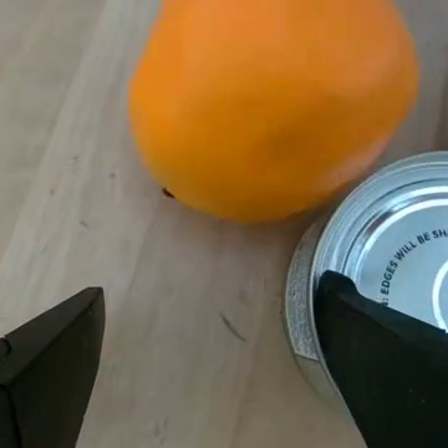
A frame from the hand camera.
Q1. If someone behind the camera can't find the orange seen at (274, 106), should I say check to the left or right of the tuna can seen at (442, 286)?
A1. left

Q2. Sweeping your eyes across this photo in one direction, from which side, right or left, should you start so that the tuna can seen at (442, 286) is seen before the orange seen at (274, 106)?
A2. right

